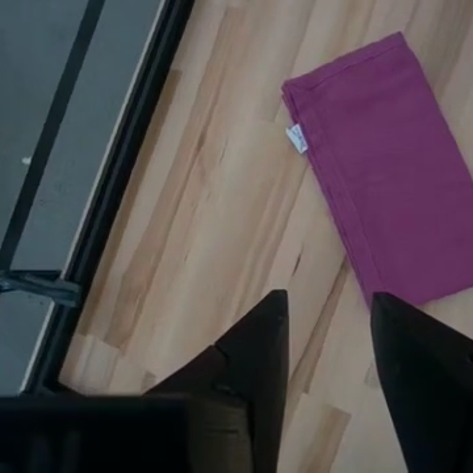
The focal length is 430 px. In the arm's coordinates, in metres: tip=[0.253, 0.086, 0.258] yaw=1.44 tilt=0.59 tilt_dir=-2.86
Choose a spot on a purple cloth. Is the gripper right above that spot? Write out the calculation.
Purple cloth: pixel (409, 212)
Where the gripper would land: (386, 318)
Error right in the picture ~ 0.024 m
Error up in the picture ~ 0.088 m
Picture right, in the arm's axes = (cos(yaw), sin(yaw)) = (cos(1.44), sin(1.44)) = (0.130, 0.991)
Picture up, in the arm's axes = (-sin(yaw), cos(yaw)) = (-0.991, 0.130)
Move = error right * picture right + error up * picture up = 0.024 * (0.130, 0.991) + 0.088 * (-0.991, 0.130) = (-0.084, 0.035) m
New position = tip + move = (0.253, 0.086) + (-0.084, 0.035) = (0.169, 0.121) m
Length of the move = sqrt((-0.084)**2 + 0.035**2) = 0.091 m
Lined up (within 0.02 m)? 0.091 >= 0.02, so no
